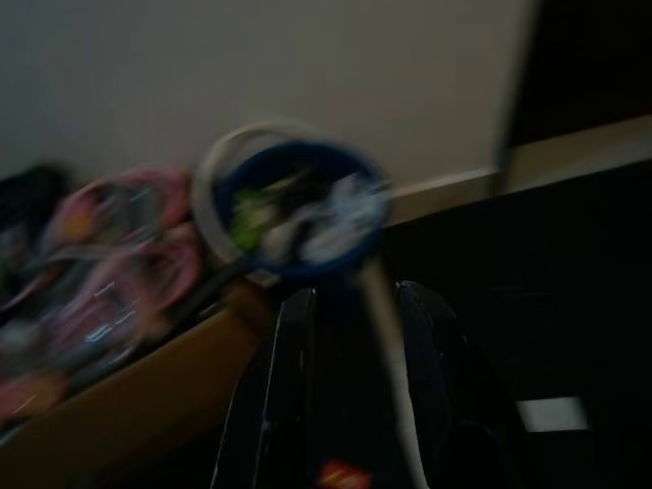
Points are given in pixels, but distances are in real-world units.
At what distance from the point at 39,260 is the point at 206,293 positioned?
0.28m

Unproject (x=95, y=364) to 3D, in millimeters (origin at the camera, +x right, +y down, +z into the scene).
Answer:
(-310, 168, 561)

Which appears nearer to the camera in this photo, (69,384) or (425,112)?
(69,384)

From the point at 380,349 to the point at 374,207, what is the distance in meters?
0.31

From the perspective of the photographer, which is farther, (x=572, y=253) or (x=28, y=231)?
(x=572, y=253)

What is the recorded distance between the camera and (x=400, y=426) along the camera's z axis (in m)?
0.75

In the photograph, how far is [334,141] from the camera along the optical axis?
864mm

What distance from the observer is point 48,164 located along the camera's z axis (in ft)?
2.54

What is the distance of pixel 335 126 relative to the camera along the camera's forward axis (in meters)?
0.84

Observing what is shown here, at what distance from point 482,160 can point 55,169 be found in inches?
35.40

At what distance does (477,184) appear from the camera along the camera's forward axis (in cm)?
103.8

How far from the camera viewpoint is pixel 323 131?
0.84 metres

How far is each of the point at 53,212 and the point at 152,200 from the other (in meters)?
0.21

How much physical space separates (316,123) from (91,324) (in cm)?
52.1

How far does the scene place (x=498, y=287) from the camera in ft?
2.94

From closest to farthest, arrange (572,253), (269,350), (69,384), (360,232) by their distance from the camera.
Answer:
(269,350), (69,384), (360,232), (572,253)

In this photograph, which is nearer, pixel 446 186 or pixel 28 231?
pixel 28 231

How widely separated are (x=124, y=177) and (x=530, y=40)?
2.525 ft

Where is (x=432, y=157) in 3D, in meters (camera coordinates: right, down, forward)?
(0.241, -0.185, 0.952)

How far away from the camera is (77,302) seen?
2.044ft

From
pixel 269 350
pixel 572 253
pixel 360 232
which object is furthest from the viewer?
pixel 572 253

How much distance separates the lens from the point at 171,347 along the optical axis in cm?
57.0

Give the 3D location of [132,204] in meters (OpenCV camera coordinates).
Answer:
(-0.315, -0.057, 0.683)
